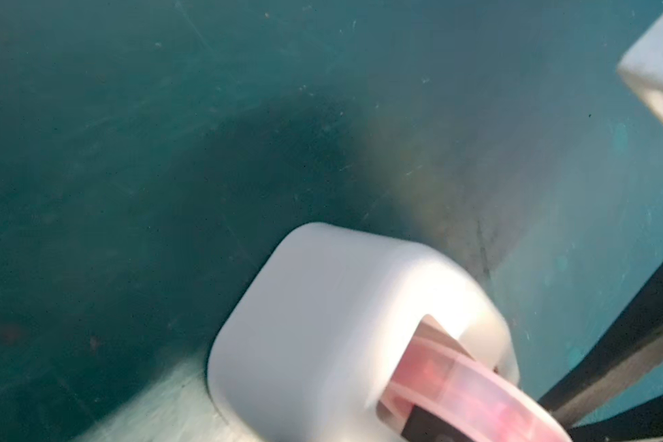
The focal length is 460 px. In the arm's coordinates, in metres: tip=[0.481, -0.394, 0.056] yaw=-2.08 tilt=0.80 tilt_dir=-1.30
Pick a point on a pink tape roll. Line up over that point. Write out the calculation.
Pink tape roll: at (484, 413)
Spot straight below the gripper: (363, 424)
Gap right in the image: about 0.020 m
Gap up in the image: about 0.002 m
Image right, in the arm's axes = (cos(yaw), sin(yaw)) = (cos(-2.08), sin(-2.08)) = (-0.487, -0.873)
Image up, in the arm's axes = (-sin(yaw), cos(yaw)) = (0.873, -0.487)
Move = gap right * image right + gap up * image up = 0.020 * (-0.487, -0.873) + 0.002 * (0.873, -0.487) = (-0.008, -0.018) m
Target = tip + move = (0.481, -0.394) + (-0.008, -0.018) = (0.473, -0.412) m
Distance to move = sqrt((-0.008)^2 + (-0.018)^2) = 0.01970 m
Lined up before the move (within 0.02 m)? 0.01970 < 0.02, so yes
